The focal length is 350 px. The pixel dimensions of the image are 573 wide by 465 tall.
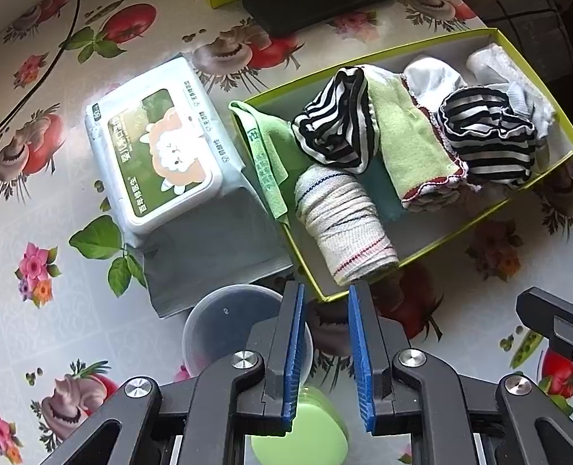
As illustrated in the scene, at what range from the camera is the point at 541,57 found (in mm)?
496

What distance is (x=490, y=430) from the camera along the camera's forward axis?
63 millimetres

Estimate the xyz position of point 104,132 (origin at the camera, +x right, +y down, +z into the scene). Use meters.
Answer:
(-0.125, -0.064, 0.205)

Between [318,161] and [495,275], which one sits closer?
[318,161]

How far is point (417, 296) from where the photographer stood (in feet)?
0.78

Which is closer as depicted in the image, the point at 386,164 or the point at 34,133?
the point at 386,164

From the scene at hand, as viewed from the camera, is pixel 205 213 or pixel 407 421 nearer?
pixel 407 421

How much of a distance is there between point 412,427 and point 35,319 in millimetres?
303

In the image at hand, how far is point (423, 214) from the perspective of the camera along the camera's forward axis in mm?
246

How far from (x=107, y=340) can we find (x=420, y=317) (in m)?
0.24

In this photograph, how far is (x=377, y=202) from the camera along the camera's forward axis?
228 mm

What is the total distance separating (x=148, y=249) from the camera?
19.4 cm

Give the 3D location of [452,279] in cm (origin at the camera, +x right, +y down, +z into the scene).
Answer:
(12.5, 3.8, 24.1)

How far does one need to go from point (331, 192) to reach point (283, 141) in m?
0.05

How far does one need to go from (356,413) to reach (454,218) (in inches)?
6.40

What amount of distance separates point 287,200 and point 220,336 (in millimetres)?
95

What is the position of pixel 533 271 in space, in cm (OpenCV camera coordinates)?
(20.7, 3.7, 23.9)

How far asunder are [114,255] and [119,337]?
0.209 ft

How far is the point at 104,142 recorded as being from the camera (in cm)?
20.4

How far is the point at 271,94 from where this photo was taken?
0.807 ft

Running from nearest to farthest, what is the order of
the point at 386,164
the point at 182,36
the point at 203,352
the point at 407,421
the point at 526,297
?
the point at 407,421, the point at 526,297, the point at 203,352, the point at 386,164, the point at 182,36

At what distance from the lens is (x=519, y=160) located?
0.20 meters

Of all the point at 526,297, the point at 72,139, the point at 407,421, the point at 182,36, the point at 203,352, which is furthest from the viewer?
the point at 182,36
